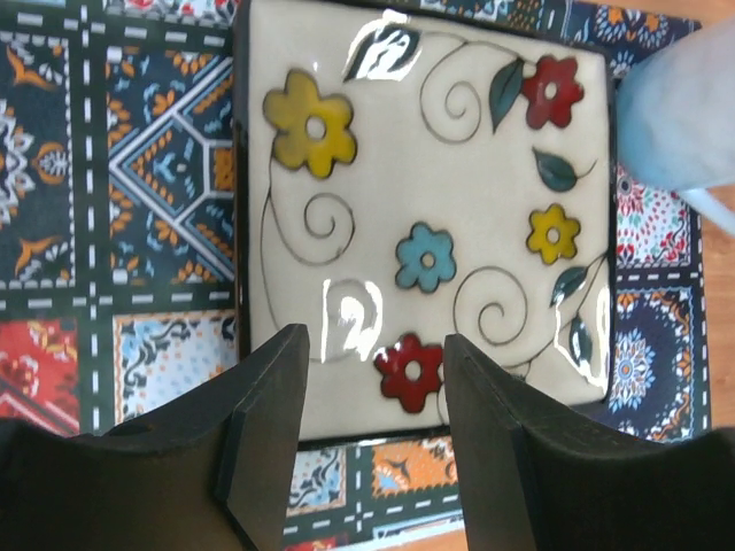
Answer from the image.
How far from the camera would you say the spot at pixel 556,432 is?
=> 7.5 centimeters
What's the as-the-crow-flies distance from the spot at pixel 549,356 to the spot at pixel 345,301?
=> 12.4 centimeters
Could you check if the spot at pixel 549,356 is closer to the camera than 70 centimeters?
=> yes
